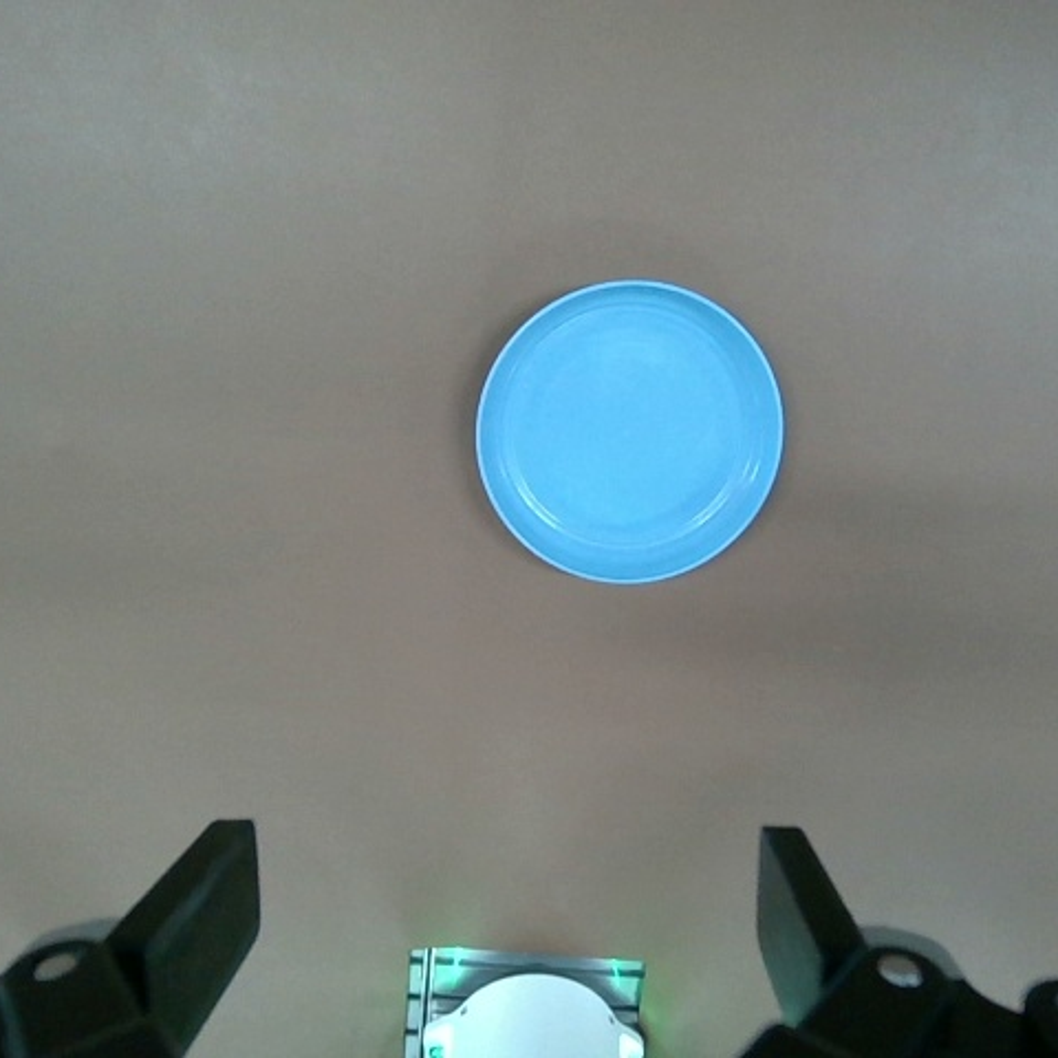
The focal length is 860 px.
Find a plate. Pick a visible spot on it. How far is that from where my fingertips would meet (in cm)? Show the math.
Where the fingertips would meet: pixel (518, 843), depth ≈ 16.4 cm
Plate: pixel (629, 424), depth ≈ 57.0 cm
Forward = object depth − fingertip depth = 57.0 − 16.4 = 40.6 cm
Right of the fingertips ≈ 4.7 cm
Down from the fingertips ≈ -13.2 cm
Straight-line distance = √(forward² + right² + down²) = √(40.6² + 4.7² + (-13.2)²) = 42.9 cm
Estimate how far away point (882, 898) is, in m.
0.695
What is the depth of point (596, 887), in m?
0.686
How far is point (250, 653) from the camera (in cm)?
61.7
